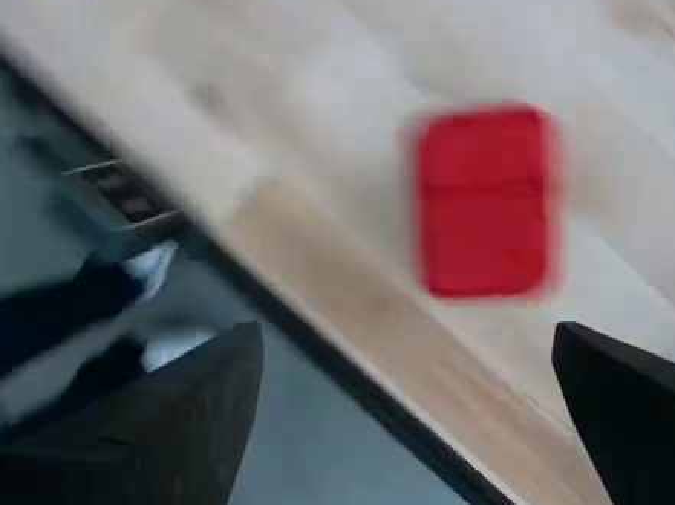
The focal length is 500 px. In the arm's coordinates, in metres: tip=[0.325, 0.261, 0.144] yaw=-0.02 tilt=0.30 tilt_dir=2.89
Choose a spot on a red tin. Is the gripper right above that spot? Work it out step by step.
Red tin: at (487, 202)
Where the gripper would land: (452, 257)
Offset right in the picture ~ 0.011 m
Offset up in the picture ~ 0.019 m
Picture right, in the arm's axes = (cos(yaw), sin(yaw)) = (cos(-0.02), sin(-0.02)) = (1.000, -0.020)
Picture up, in the arm's axes = (-sin(yaw), cos(yaw)) = (0.020, 1.000)
Move = offset right * picture right + offset up * picture up = 0.011 * (1.000, -0.020) + 0.019 * (0.020, 1.000) = (0.011, 0.019) m
New position = tip + move = (0.325, 0.261) + (0.011, 0.019) = (0.336, 0.280) m
Length of the move = sqrt(0.011**2 + 0.019**2) = 0.022 m
Lined up (within 0.02 m)? 0.022 >= 0.02, so no
